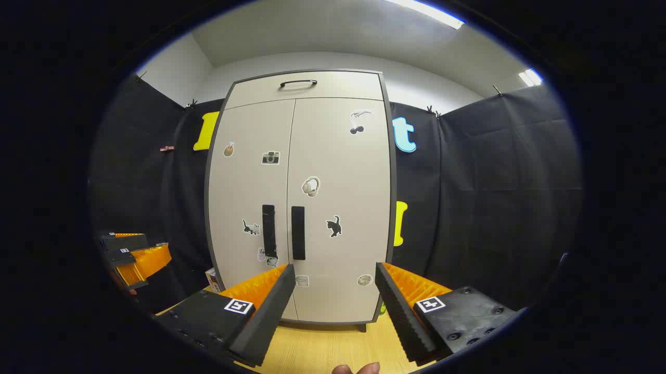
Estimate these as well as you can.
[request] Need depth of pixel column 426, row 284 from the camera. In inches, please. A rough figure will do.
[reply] 3
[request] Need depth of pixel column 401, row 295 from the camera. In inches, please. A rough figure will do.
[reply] 3
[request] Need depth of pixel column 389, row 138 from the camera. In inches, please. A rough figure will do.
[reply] 15
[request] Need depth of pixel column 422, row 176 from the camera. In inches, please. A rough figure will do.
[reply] 32
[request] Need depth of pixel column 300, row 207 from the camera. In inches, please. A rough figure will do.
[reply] 15
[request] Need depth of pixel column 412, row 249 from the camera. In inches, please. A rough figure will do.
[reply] 31
